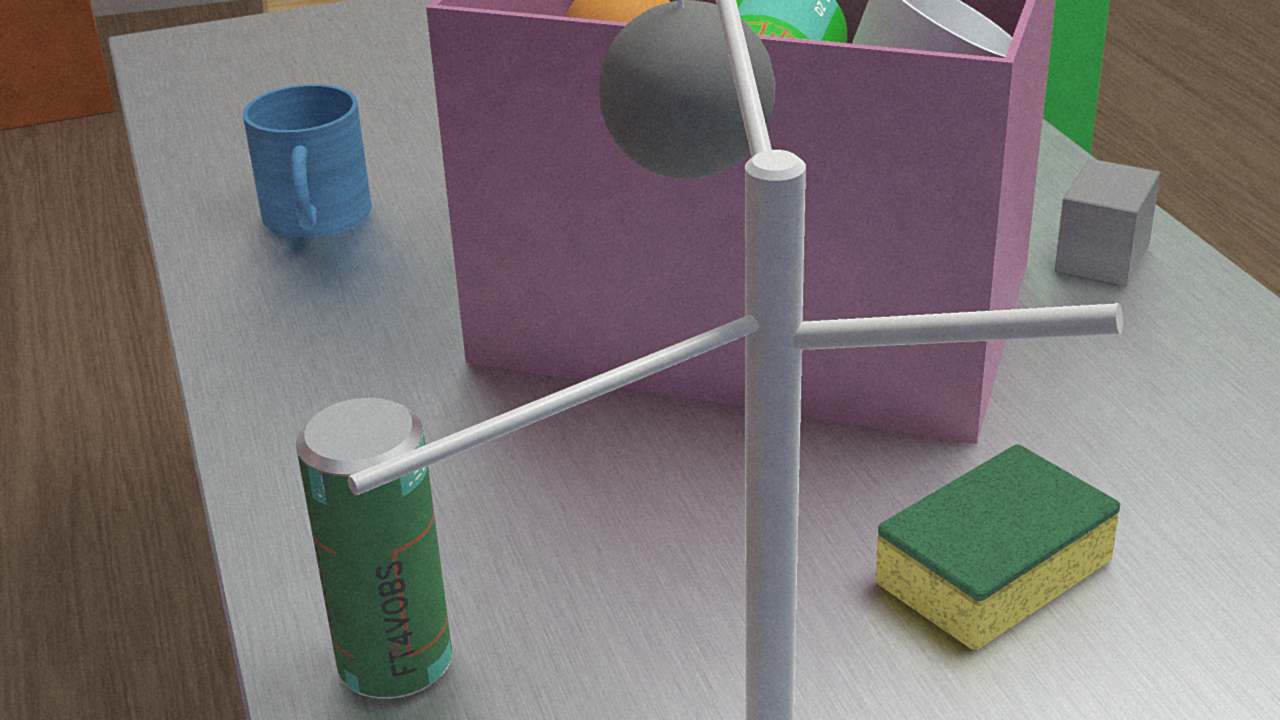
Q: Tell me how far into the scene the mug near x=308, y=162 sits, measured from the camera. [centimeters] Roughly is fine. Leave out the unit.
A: 109
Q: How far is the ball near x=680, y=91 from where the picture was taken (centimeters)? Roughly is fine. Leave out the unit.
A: 60
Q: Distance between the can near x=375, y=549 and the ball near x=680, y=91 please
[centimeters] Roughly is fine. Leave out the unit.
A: 24
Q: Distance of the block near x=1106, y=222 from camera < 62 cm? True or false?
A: false
